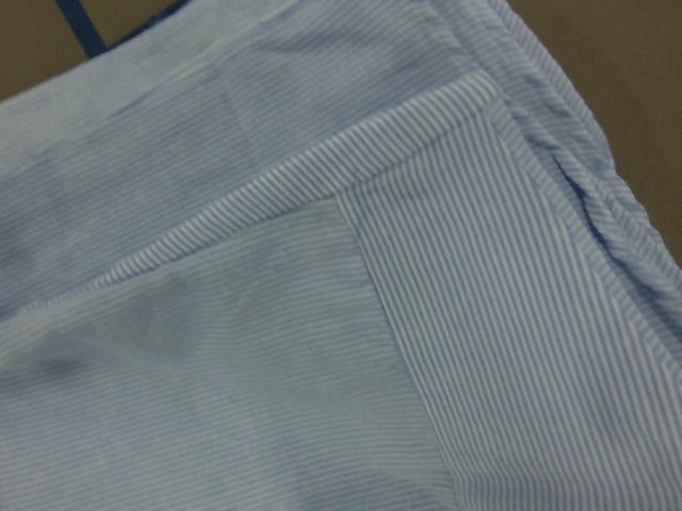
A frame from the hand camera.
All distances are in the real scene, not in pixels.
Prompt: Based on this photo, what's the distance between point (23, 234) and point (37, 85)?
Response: 6.8 cm

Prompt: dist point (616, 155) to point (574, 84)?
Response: 3.3 cm

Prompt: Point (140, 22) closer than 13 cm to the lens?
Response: No

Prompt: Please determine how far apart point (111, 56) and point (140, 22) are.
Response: 1.9 cm

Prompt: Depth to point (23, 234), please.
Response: 22.3 cm

